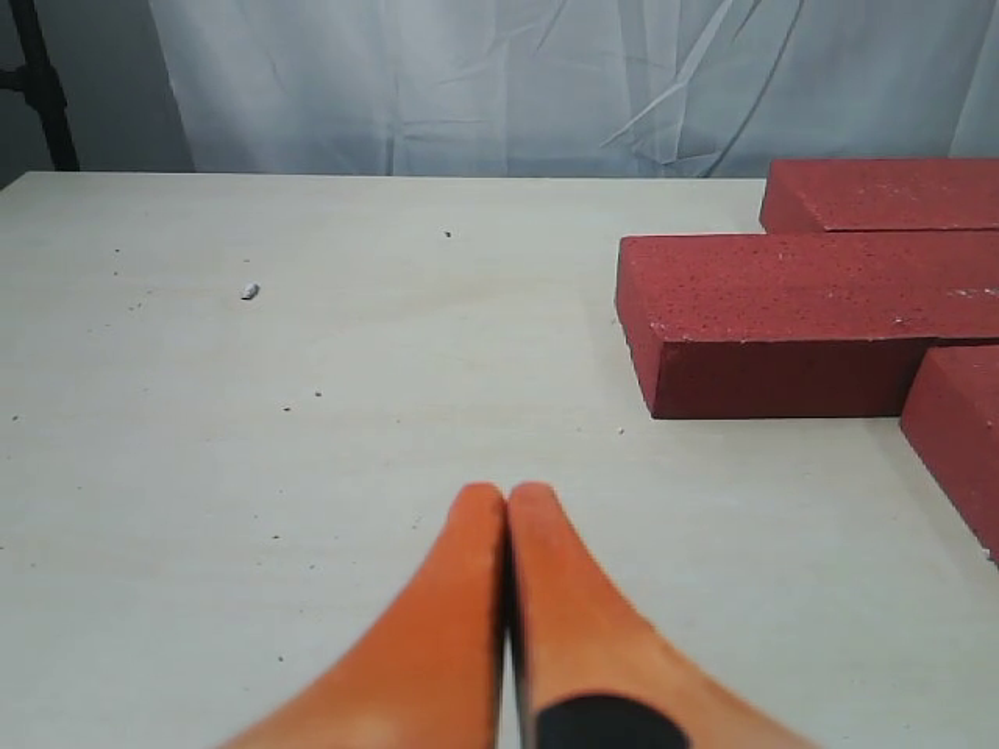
The horizontal offset in the image from the tool tip to the dark-red speckled rectangular brick at (952, 406) is 20.7 cm to the right.
Only counting the approach direction, the dark-red speckled rectangular brick at (952, 406) is forward of the fingertip plane by 22.1 cm.
